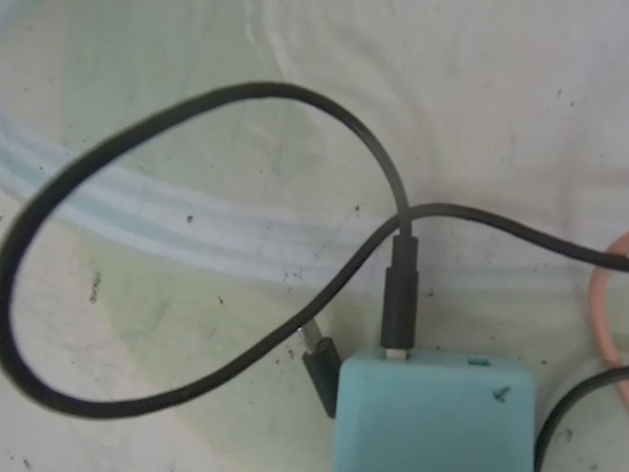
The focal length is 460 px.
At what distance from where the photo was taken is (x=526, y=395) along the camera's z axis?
80 millimetres

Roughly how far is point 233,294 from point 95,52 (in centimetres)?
7.4

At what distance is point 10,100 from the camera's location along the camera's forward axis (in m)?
0.160

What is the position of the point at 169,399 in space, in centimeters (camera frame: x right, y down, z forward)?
(-3.8, 4.2, 13.6)

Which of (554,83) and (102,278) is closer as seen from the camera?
(554,83)

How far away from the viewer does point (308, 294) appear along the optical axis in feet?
0.405

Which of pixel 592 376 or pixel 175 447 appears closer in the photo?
pixel 592 376

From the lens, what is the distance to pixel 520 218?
104 millimetres

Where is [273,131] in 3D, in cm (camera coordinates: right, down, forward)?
(-0.9, -2.5, 13.0)

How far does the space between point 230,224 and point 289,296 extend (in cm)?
2.4

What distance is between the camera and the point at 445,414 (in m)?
0.083

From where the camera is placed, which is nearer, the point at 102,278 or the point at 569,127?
the point at 569,127

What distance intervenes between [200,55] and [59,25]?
0.143 ft

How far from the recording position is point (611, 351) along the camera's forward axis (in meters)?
0.094

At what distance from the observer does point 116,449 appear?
0.141m

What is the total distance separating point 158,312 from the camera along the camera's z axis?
0.139 meters

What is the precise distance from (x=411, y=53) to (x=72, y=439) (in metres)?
0.137

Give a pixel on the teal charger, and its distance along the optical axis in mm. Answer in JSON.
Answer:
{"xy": [432, 449], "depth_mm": 82}
